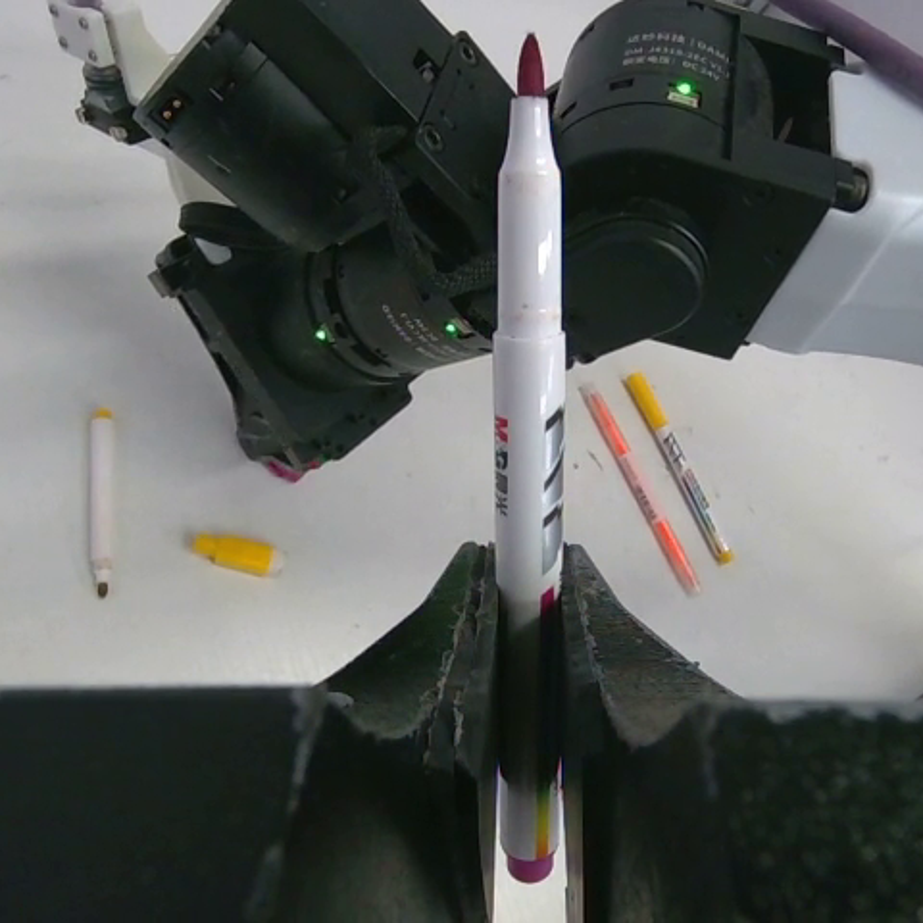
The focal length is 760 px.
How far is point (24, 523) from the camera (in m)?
0.320
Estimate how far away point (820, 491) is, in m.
0.572
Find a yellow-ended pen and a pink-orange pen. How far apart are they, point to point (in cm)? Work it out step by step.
Yellow-ended pen: pixel (639, 389), depth ≈ 51.3 cm
Pink-orange pen: pixel (597, 404), depth ≈ 49.6 cm
Difference across the image ≈ 3.3 cm
Depth difference = 51.3 - 49.6 = 1.7 cm
Distance = sqrt(difference across the image^2 + depth difference^2) = sqrt(3.3^2 + 1.7^2) = 3.7 cm
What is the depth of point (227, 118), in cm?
18.1
